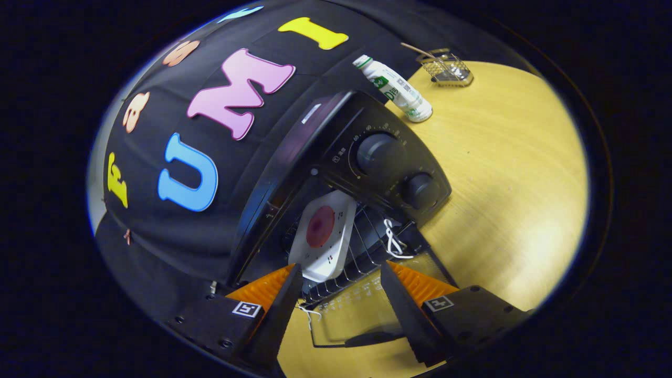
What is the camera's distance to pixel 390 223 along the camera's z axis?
0.578 ft

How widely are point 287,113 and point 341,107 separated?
54.5 cm

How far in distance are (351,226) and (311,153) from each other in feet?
0.441

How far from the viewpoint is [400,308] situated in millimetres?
82

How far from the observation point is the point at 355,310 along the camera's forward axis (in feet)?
0.679

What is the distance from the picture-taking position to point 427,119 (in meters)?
0.302

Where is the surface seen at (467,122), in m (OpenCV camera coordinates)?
(0.219, -0.146, 0.209)

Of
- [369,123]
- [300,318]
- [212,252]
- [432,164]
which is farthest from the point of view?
[212,252]

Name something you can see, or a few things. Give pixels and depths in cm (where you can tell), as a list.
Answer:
- wire rack (362,252)
- white tray (321,236): 23.7 cm
- desk (504,178)

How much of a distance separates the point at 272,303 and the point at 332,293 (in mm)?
163

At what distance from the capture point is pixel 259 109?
0.492 metres

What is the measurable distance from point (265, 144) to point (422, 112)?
1.705ft

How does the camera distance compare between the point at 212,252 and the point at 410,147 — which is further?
the point at 212,252

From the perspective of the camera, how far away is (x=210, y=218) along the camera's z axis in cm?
59.5

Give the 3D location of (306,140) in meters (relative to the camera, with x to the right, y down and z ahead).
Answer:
(-0.022, -0.041, 0.104)

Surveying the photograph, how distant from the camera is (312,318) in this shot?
26.1 cm

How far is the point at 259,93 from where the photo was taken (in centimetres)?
46.1

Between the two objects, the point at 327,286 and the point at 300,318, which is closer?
the point at 327,286
